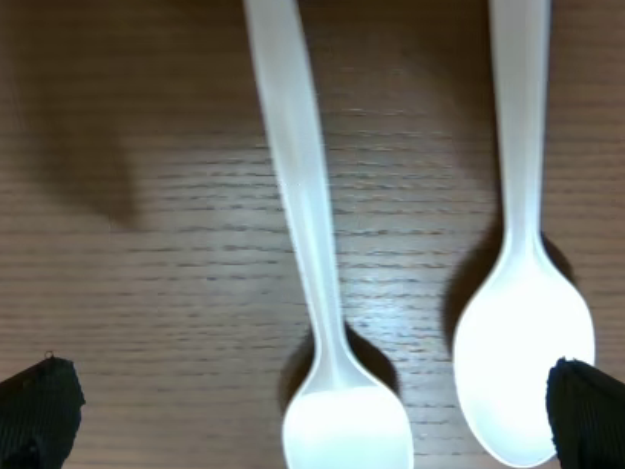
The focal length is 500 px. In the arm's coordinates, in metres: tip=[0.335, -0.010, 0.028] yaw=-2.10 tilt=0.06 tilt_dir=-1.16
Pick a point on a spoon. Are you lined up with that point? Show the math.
Spoon: at (524, 324)
Spot straight below the gripper: (299, 279)
Error right in the image ~ 0.061 m
Error up in the image ~ -0.012 m
Image right, in the arm's axes = (cos(yaw), sin(yaw)) = (cos(-2.10), sin(-2.10)) = (-0.505, -0.863)
Image up, in the arm's axes = (-sin(yaw), cos(yaw)) = (0.863, -0.505)
Move = error right * image right + error up * image up = 0.061 * (-0.505, -0.863) + (-0.012) * (0.863, -0.505) = (-0.041, -0.047) m
Goal = tip + move = (0.335, -0.010) + (-0.041, -0.047) = (0.294, -0.057) m
Length of the move = sqrt((-0.041)**2 + (-0.047)**2) = 0.062 m
Lined up (within 0.02 m)? 0.062 >= 0.02, so no
